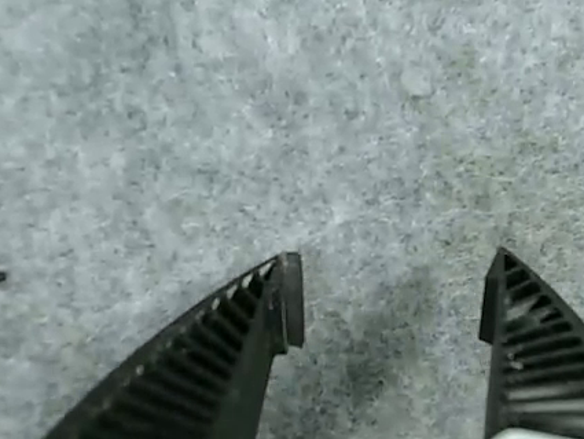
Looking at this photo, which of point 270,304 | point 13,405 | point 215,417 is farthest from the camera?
point 13,405

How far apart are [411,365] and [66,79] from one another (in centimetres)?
9.8

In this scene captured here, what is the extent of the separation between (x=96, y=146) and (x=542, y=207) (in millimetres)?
99

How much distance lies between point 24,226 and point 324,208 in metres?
0.061

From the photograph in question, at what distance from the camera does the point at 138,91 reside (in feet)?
0.408

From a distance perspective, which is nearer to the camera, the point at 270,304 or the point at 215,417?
the point at 215,417

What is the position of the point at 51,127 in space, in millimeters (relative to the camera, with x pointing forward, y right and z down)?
(125, -47, -18)

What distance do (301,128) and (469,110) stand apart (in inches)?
1.47

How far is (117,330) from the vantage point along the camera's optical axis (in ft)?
0.453

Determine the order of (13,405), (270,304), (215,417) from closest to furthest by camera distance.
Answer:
1. (215,417)
2. (270,304)
3. (13,405)

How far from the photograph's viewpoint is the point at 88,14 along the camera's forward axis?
119mm

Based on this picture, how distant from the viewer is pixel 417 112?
132 millimetres

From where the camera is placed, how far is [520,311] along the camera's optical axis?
105mm

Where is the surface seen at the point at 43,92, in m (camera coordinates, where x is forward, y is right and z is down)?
(0.122, -0.048, -0.025)

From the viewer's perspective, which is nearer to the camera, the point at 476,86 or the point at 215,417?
the point at 215,417

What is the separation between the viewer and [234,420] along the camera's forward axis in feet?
0.317

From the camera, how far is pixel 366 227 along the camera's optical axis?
139 millimetres

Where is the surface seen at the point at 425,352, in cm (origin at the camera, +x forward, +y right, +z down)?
(14.8, 3.1, 3.1)

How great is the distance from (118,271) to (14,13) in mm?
54

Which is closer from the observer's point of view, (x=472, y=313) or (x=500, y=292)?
(x=500, y=292)

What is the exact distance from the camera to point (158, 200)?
0.431ft

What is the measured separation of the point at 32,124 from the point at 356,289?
0.249 ft

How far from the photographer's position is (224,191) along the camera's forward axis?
5.22 inches
